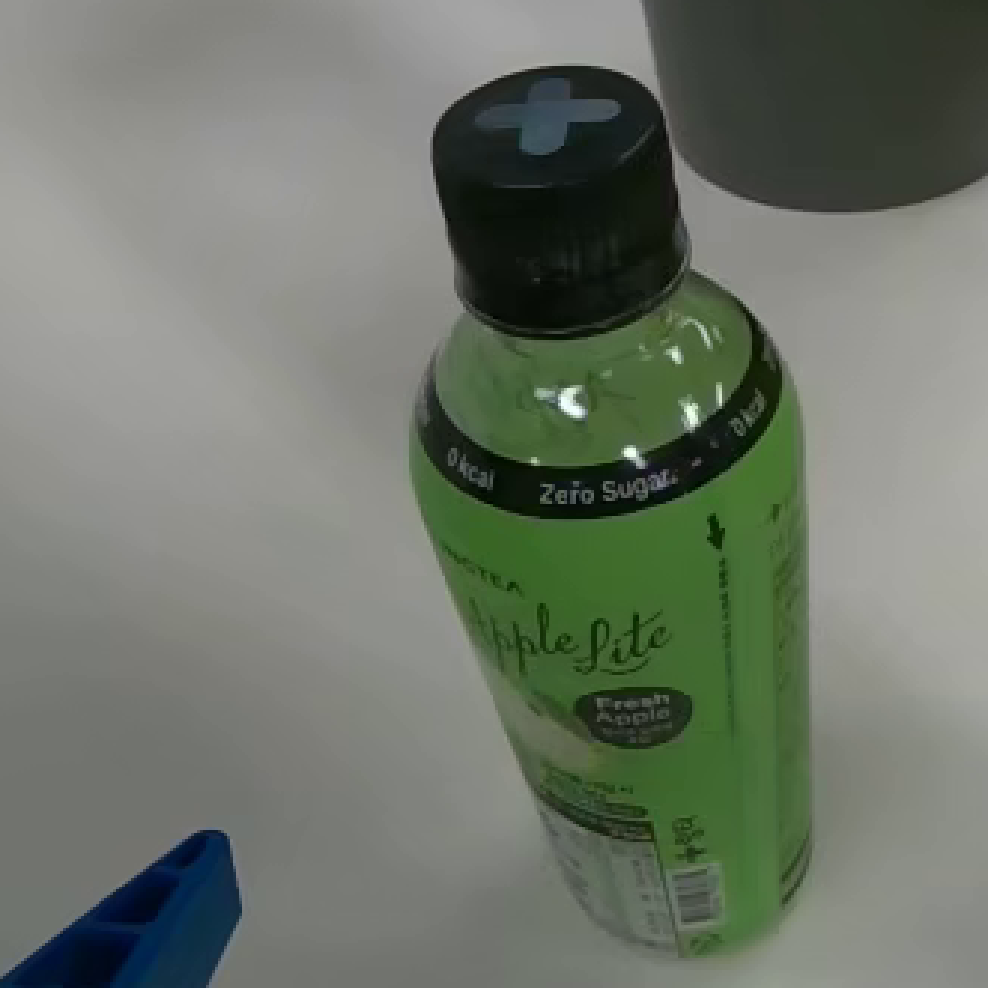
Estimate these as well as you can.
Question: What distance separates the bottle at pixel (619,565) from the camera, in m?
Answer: 0.167 meters, roughly.

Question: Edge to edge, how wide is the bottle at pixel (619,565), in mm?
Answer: Roughly 59 millimeters.

